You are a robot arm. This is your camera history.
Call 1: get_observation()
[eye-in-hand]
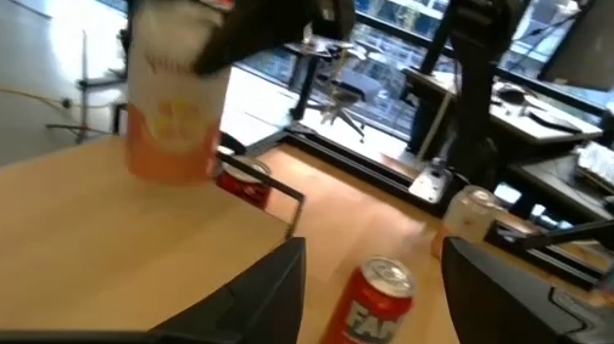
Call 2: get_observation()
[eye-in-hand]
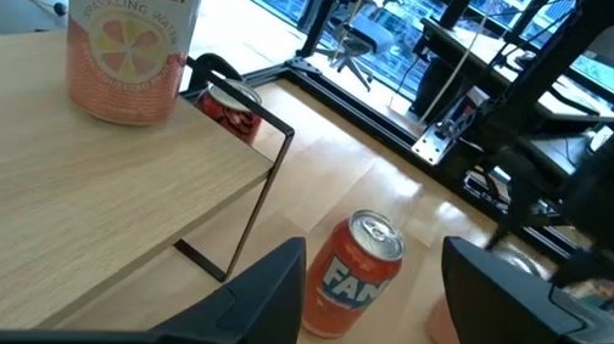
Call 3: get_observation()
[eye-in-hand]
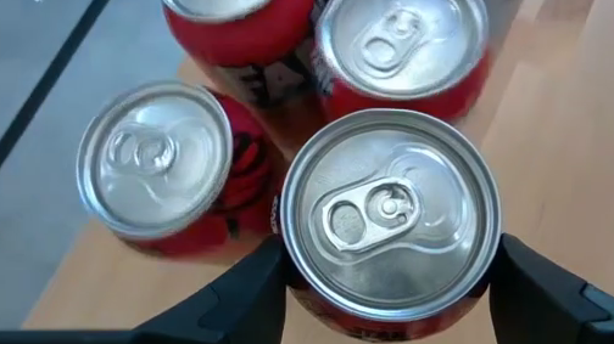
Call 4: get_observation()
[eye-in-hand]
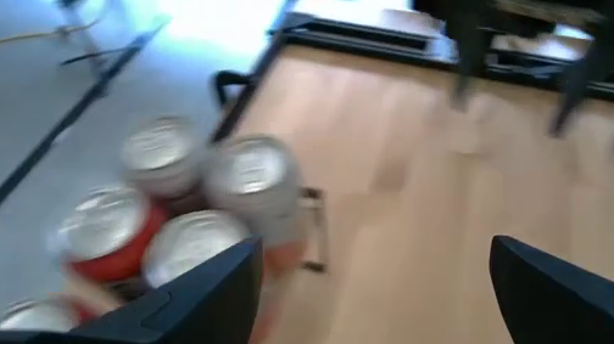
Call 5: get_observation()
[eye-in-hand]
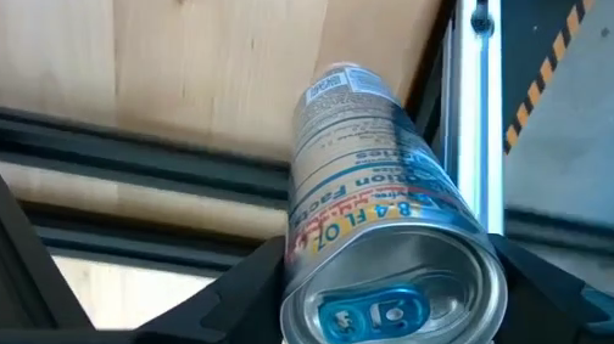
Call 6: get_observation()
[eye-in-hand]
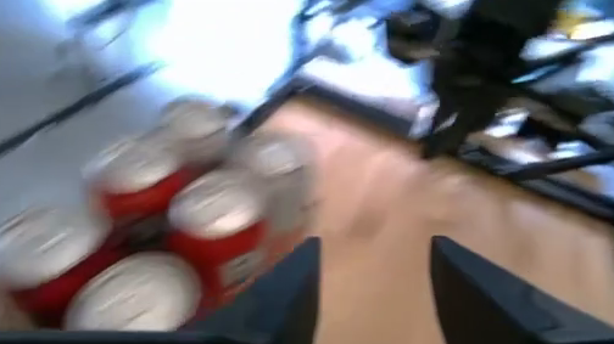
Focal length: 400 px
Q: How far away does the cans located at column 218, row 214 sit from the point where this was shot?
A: About 258 mm.
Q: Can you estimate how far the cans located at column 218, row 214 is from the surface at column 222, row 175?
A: About 35 mm.
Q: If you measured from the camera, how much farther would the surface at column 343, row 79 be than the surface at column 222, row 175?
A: About 645 mm.
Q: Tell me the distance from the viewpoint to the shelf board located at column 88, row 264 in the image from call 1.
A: About 248 mm.
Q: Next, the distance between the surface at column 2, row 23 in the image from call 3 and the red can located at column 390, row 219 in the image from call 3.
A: About 2115 mm.
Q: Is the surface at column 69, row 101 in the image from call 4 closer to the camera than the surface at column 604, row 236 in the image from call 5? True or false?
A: False.
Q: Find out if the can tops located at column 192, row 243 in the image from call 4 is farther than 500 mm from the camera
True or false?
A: False.
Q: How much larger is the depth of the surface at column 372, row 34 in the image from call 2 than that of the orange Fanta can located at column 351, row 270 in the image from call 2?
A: About 2746 mm.
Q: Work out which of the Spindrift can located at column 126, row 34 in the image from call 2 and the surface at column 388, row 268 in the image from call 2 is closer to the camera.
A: The Spindrift can located at column 126, row 34 in the image from call 2.
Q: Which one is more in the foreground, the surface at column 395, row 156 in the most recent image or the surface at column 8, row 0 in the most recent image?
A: The surface at column 395, row 156 in the most recent image.
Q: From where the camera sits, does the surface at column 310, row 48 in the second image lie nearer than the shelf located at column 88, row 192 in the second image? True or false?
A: False.
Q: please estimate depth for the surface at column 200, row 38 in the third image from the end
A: About 2287 mm.
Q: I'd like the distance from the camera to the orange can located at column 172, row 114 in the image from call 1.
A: About 259 mm.
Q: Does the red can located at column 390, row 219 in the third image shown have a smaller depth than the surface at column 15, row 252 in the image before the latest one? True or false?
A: True.
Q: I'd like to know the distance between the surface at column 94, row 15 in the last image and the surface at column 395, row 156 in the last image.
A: About 2705 mm.
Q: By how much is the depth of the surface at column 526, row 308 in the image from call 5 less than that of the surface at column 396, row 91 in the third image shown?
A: 56 mm.
